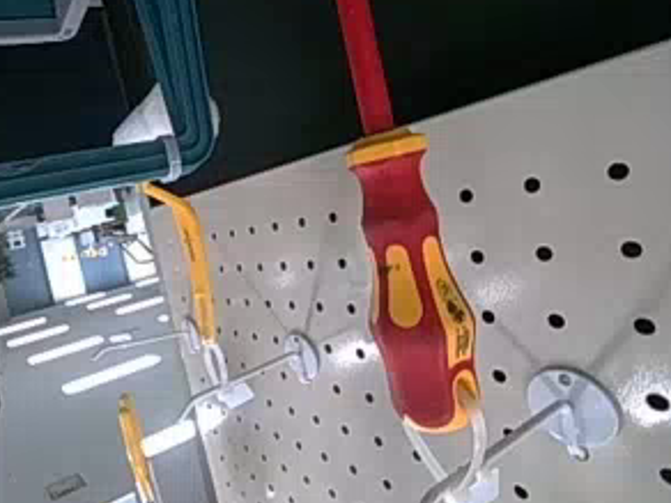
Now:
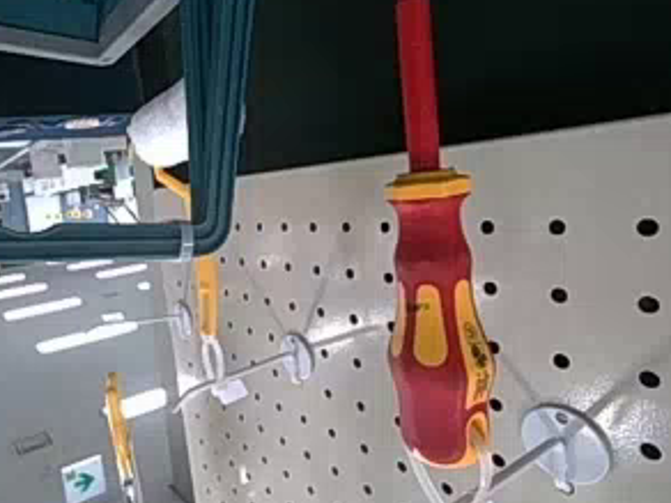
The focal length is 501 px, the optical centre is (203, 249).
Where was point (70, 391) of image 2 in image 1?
[98, 430]
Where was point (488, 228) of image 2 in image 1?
[467, 197]
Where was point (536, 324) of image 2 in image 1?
[527, 288]
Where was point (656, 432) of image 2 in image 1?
[659, 381]
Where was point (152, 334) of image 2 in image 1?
[173, 366]
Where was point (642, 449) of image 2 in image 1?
[648, 400]
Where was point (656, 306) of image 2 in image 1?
[639, 250]
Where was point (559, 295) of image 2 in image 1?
[544, 253]
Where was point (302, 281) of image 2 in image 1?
[298, 278]
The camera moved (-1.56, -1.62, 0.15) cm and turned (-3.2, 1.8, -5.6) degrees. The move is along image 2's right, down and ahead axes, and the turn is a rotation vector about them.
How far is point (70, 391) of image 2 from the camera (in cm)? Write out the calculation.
Match in image 1: (98, 430)
Lens distortion: small
Corrected for the turn = (98, 430) rotated by (3.2, -1.8, 5.6) degrees = (68, 389)
Disparity in x = 68 - 70 = -2 px, too small to triangulate
Depth by eye ≈ 356.2 cm
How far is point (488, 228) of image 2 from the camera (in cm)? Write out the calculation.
Match in image 1: (467, 197)
Lens distortion: small
Corrected for the turn = (467, 197) rotated by (3.2, -1.8, 5.6) degrees = (454, 195)
Disparity in x = 454 - 488 = -34 px
Pixels from centre = 454 - 203 = 251 px
Depth = (focal length · move right - pixels from centre · move ahead) / disparity = (501 · (-1.56) - 251 · 0.15) / (-34) = (-781.56 - 37.65) / (-34) = -819.21 / (-34) = 24.1 cm
